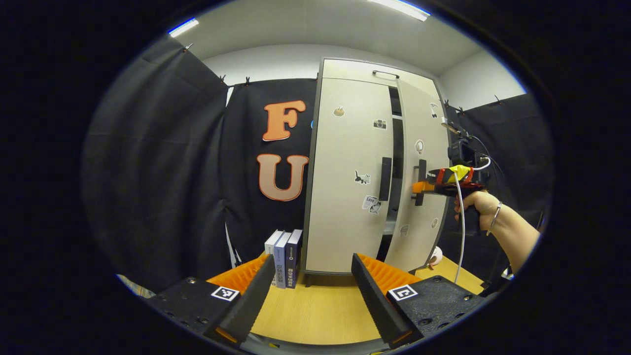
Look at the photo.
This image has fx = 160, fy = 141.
### How far is the tall beige shoe cabinet at [345, 172] from me, looking through this camera in cm?
48.3

### distance from camera to the spot at pixel [397, 256] in cm?
40.1

### Does the camera see the spot at pixel [282, 206] from a shorter distance than the spot at pixel [355, 73]?
no

### The tall beige shoe cabinet at [345, 172] to the spot at pixel [355, 73], how far in cm?
45.6

### what depth is the spot at pixel [279, 64] at
Answer in cm.
100.3

### I want to know how far the spot at pixel [352, 97] is from the camera. Answer in cm.
47.8

